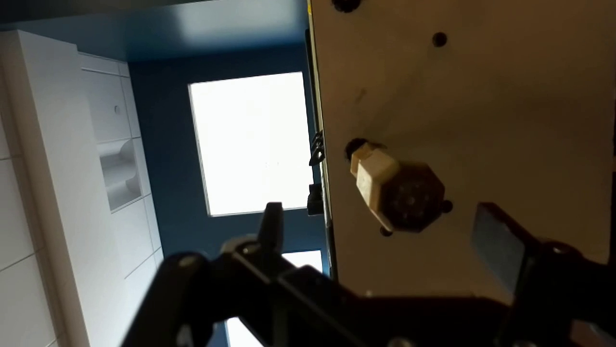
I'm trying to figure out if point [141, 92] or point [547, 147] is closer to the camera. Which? point [547, 147]
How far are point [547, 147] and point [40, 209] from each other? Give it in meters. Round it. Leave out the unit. 2.9
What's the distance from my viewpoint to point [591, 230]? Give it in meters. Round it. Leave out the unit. 0.4
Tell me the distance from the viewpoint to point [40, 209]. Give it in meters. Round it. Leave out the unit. 2.4
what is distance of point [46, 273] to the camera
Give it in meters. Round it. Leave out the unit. 2.4
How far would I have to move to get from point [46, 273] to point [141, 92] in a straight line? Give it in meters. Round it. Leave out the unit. 2.0
